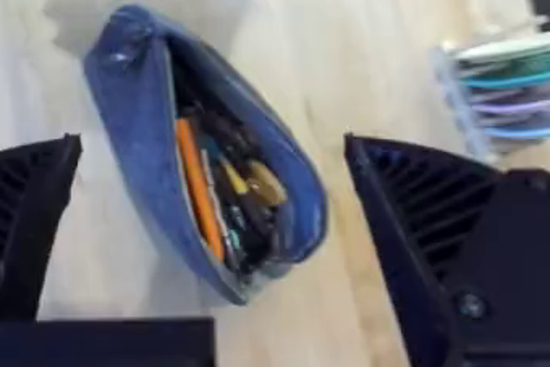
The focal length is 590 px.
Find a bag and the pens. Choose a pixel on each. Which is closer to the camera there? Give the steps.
Bag: pixel (154, 123), depth: about 41.3 cm
Pens: pixel (225, 196), depth: about 45.7 cm
Depths: 41.3 < 45.7
Answer: bag
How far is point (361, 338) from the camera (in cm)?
50.4
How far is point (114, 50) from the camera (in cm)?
42.9
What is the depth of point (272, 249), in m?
0.466
